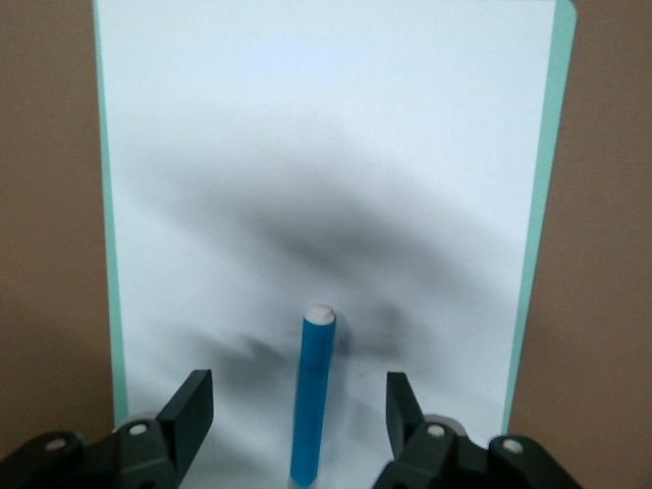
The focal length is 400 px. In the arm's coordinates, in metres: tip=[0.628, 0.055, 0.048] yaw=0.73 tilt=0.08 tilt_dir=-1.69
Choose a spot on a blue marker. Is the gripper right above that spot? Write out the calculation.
Blue marker: at (318, 333)
Where the gripper would land: (310, 353)
Offset right in the image ≈ 0.004 m
Offset up in the image ≈ 0.010 m
Image right, in the arm's axes = (cos(yaw), sin(yaw)) = (cos(0.73), sin(0.73)) = (0.745, 0.667)
Image up, in the arm's axes = (-sin(yaw), cos(yaw)) = (-0.667, 0.745)
Move = offset right · image right + offset up · image up = 0.004 · (0.745, 0.667) + 0.010 · (-0.667, 0.745) = (-0.004, 0.010) m
Goal = tip + move = (0.628, 0.055) + (-0.004, 0.010) = (0.624, 0.065) m
Length of the move = √((-0.004)² + 0.010²) = 0.011 m
Lined up (within 0.02 m)? 0.011 < 0.02, so yes
